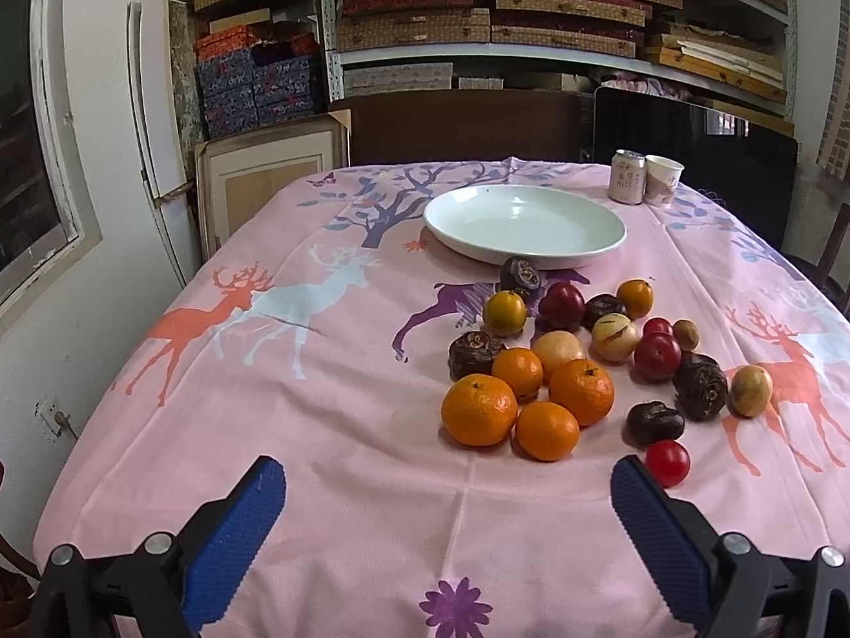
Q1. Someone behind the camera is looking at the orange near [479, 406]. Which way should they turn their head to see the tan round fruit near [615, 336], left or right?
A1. right

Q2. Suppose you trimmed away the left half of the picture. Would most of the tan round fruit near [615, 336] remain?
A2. yes

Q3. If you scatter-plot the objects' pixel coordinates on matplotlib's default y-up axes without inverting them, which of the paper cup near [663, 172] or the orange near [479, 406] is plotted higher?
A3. the orange

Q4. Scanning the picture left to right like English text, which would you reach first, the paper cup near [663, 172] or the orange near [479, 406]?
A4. the orange

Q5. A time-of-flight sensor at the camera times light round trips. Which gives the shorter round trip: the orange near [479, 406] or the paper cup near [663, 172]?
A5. the orange

